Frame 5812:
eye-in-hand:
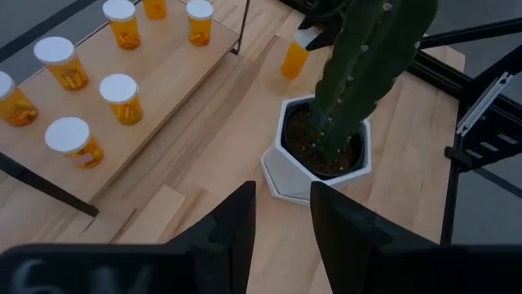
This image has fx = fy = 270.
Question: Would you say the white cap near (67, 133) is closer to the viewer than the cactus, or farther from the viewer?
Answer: Farther.

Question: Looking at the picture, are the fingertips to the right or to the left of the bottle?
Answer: Right.

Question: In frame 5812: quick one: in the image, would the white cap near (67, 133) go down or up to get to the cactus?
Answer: Up.

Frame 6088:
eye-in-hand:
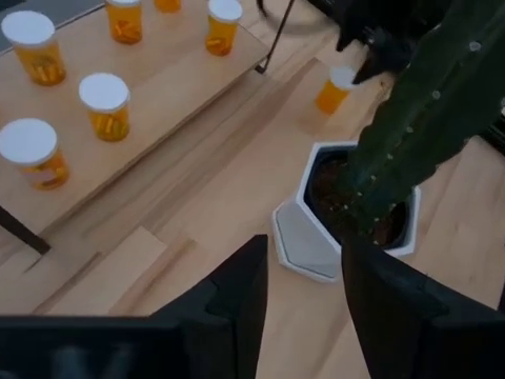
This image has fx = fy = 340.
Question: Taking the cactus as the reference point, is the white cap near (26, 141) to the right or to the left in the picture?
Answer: Left.

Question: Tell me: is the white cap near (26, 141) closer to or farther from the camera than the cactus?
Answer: Farther.

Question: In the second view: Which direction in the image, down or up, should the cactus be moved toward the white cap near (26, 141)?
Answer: Down.

